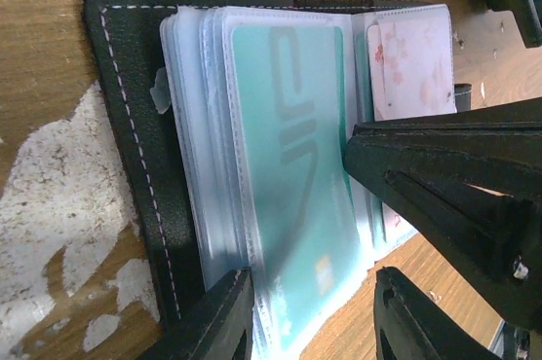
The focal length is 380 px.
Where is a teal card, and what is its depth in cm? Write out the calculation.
Location: (289, 67)
Edges: (286, 26), (312, 321)
Size in the image = sqrt((312 - 286)**2 + (321 - 26)**2) = 296 px
Real size ~ 8.5 cm
Depth = focal length * real size / size in the image = 380 * 8.5 / 296 = 10.9 cm
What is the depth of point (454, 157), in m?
0.10
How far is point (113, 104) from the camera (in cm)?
7.7
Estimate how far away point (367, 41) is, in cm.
13.1
